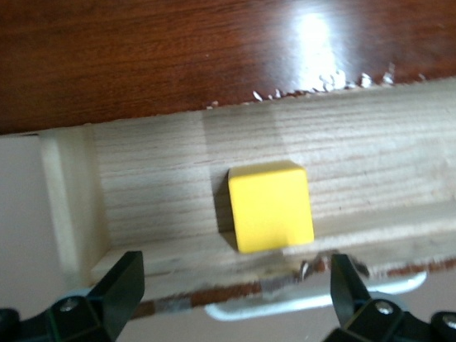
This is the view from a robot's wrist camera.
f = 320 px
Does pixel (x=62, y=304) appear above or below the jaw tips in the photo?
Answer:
Pixel (x=62, y=304) appears below the jaw tips in the photo.
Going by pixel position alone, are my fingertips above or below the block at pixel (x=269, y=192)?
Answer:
In the camera image, the fingertips are below the block at pixel (x=269, y=192).
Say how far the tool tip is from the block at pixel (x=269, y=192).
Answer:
I'd put it at 2.2 inches.
